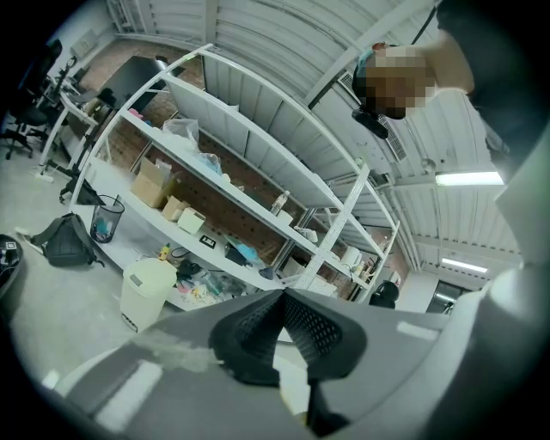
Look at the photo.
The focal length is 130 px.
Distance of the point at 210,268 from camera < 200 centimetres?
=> Yep.
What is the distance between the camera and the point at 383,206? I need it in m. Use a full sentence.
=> Seen from the camera, the point at 383,206 lies at a depth of 1.209 metres.
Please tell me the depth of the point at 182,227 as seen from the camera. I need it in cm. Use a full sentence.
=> The distance from the camera to the point at 182,227 is 72.1 centimetres.
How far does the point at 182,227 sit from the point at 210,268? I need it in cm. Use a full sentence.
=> The distance separating the point at 210,268 and the point at 182,227 is roughly 59.2 centimetres.
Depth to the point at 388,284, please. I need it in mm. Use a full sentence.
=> The z-distance from the camera to the point at 388,284 is 951 millimetres.
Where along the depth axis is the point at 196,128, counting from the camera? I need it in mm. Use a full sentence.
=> The distance from the camera to the point at 196,128 is 715 millimetres.
